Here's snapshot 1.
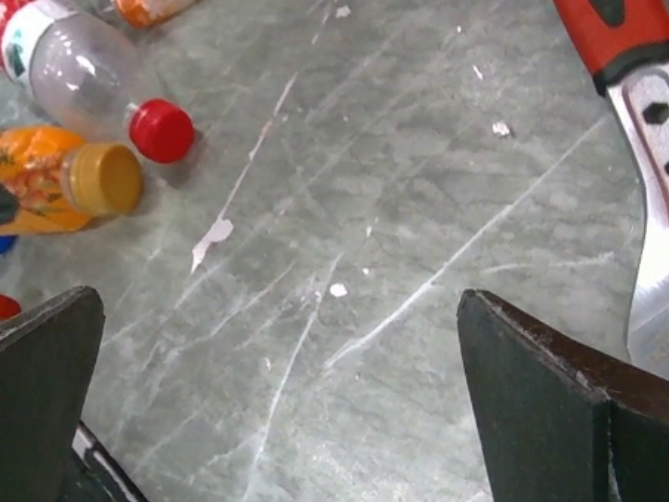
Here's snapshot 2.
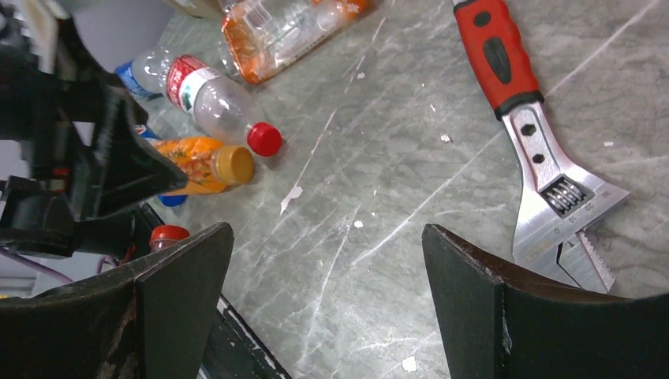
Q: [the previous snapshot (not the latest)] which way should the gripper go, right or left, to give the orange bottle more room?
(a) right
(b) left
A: a
